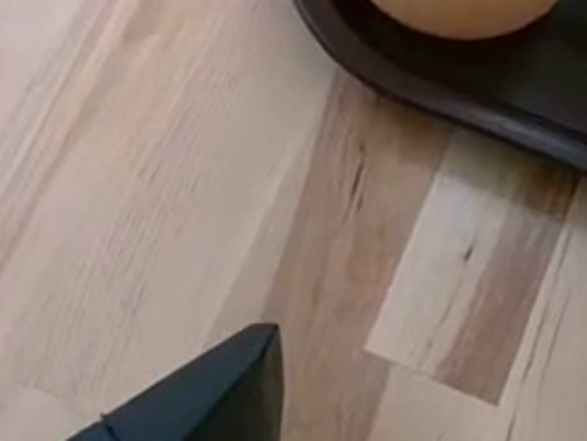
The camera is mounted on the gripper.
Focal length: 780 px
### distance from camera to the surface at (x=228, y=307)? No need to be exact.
24 cm

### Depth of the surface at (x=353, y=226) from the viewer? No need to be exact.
25 cm

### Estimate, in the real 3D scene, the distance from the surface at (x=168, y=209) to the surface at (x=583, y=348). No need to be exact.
14 cm

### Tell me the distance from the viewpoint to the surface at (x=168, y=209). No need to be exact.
25 cm

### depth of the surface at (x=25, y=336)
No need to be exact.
24 cm

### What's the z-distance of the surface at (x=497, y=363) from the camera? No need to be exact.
23 cm

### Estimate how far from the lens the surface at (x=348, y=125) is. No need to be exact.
26 cm

